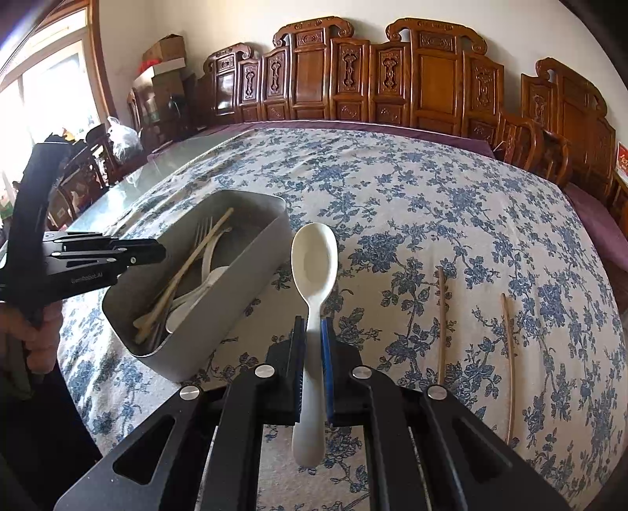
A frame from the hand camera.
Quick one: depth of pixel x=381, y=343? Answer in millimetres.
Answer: It's 184 millimetres away.
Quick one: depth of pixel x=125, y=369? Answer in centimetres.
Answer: Roughly 17.7 centimetres.
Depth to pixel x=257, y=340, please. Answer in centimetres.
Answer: Pixel x=257, y=340 sits about 19.8 centimetres away.
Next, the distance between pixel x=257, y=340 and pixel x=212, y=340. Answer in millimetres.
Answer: It's about 39 millimetres.
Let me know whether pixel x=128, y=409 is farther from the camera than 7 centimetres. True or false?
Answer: true
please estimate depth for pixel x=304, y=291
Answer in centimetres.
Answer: 15.4 centimetres or so.
